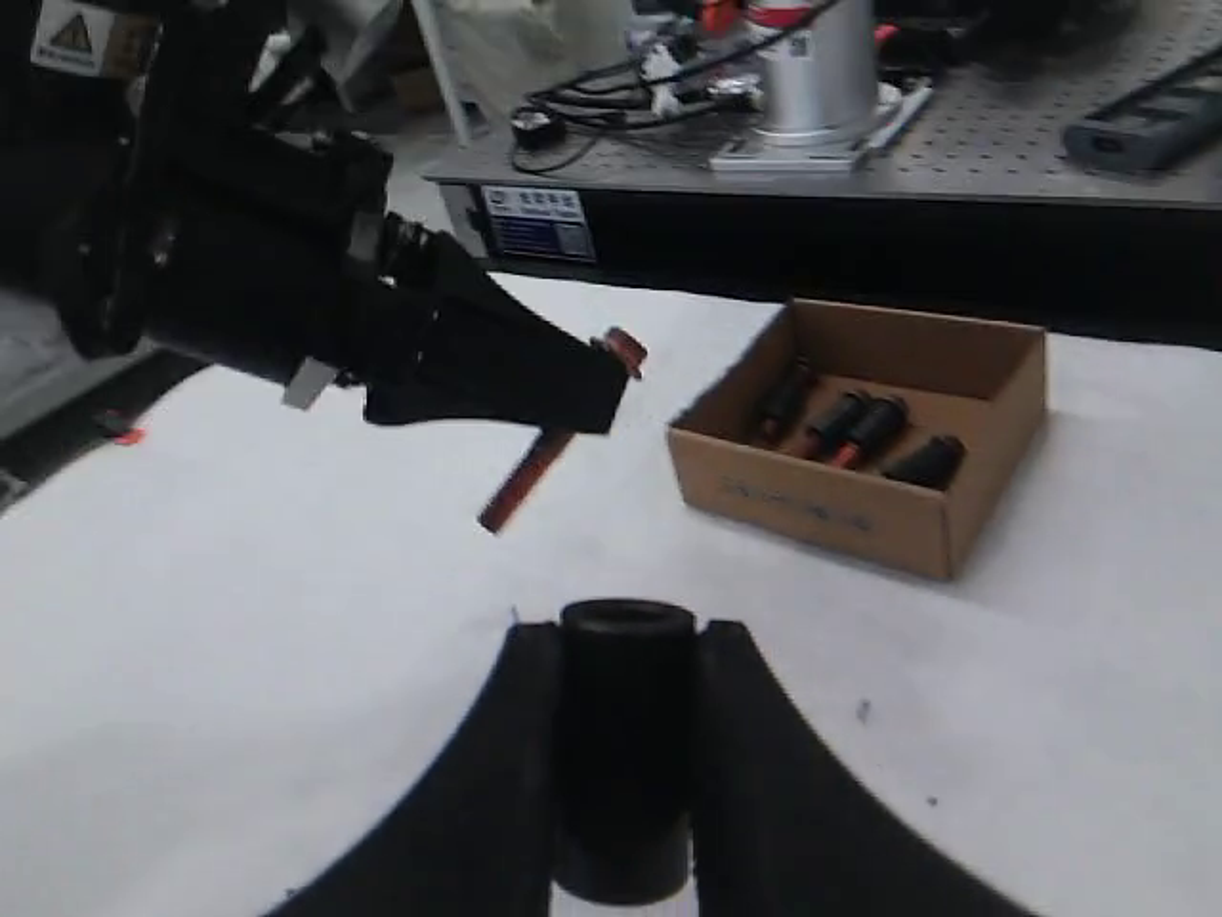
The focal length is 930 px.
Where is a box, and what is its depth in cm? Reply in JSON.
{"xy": [821, 501], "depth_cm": 44.9}
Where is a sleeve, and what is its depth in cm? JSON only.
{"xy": [625, 747], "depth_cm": 10.2}
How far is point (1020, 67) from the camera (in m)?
0.824
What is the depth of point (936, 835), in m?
0.333
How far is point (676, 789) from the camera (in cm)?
10.1
